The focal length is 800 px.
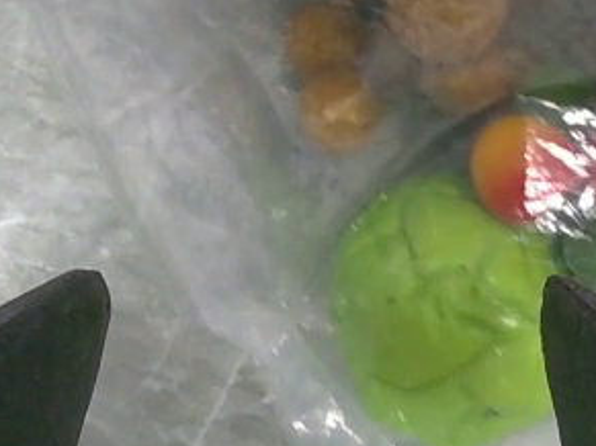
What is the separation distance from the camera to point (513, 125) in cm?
18.8

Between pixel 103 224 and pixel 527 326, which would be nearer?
pixel 527 326

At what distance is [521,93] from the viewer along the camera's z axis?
7.38 inches

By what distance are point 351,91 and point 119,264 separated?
89 millimetres

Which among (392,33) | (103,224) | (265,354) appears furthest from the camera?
(265,354)

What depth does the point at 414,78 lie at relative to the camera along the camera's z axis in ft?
0.614

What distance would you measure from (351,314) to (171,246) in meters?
0.063

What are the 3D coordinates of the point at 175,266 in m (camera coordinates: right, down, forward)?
(-0.036, 0.013, 0.240)

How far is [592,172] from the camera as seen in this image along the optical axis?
0.190m

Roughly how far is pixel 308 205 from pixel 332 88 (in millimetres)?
53

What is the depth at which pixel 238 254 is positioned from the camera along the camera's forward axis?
0.241m

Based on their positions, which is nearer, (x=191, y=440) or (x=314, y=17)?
(x=314, y=17)

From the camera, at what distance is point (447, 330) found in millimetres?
188

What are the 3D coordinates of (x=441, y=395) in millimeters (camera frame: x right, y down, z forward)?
(35, 42, 194)

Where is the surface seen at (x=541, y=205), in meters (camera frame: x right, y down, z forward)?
(0.059, -0.004, 0.191)

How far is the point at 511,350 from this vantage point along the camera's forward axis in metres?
0.188

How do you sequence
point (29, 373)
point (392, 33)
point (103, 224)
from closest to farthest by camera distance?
point (29, 373) → point (392, 33) → point (103, 224)

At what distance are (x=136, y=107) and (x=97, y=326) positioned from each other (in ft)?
0.292

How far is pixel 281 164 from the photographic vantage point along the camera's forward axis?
0.236 meters

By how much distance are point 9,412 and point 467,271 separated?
111 millimetres

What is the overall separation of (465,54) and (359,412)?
0.133 metres

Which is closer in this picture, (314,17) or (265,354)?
(314,17)

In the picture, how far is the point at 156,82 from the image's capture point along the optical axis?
0.223m
